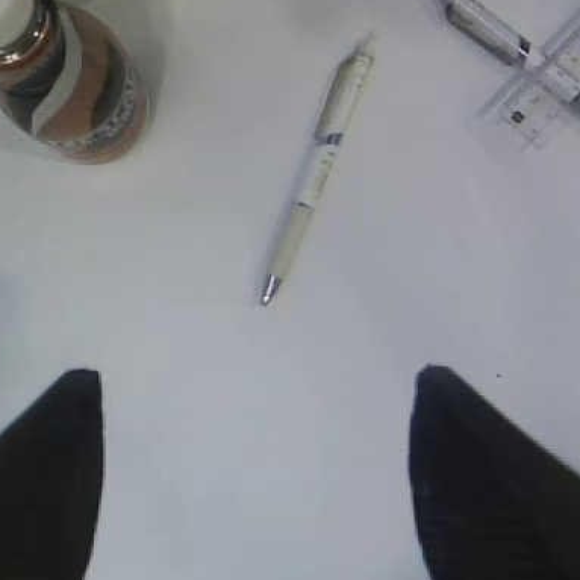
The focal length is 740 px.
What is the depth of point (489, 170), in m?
0.377
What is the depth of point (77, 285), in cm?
38.2
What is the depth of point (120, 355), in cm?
37.8
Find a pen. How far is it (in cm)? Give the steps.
Pixel: (355, 68)
Endpoints: (263, 306), (364, 40)
Size in the image = sqrt((364 - 263)^2 + (306 - 40)^2) = 285 px
Physical size: about 14.7 cm
Distance = focal length * physical size / size in the image = 740 * 14.7 / 285 = 38.2 cm
